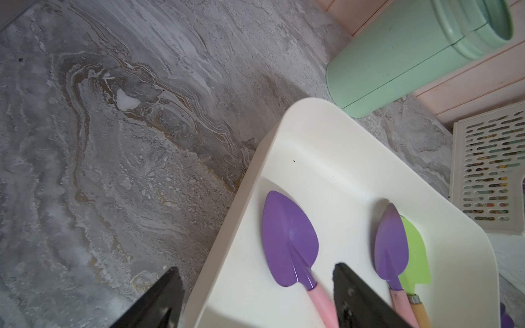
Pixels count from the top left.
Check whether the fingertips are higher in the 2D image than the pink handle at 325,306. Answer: yes
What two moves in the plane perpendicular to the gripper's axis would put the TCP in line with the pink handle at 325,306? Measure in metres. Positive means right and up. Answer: (+0.074, -0.130)
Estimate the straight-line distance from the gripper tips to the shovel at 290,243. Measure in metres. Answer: 0.115
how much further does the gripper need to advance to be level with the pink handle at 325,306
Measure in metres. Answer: 0.053
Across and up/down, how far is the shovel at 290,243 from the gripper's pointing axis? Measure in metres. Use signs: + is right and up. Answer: (+0.036, -0.071)
